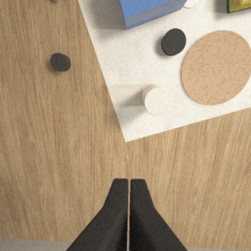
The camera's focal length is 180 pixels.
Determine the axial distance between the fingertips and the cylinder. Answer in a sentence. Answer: Along the tool axis, the cylinder sits beyond the tool tip by 153 mm.
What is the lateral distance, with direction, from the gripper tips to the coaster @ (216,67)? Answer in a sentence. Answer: Relative to the jaws, the side-to-side position of the coaster @ (216,67) is 126 mm to the right.
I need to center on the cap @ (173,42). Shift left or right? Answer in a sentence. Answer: The side of the gripper that the cap @ (173,42) is on is the right.
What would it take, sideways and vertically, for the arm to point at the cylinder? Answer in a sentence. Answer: To line the gripper up with the cylinder, it should move 31 mm to the right and 20 mm up.
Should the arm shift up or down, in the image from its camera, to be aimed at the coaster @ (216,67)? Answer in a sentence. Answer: In my own camera frame, to point at the coaster @ (216,67) I have to go up.
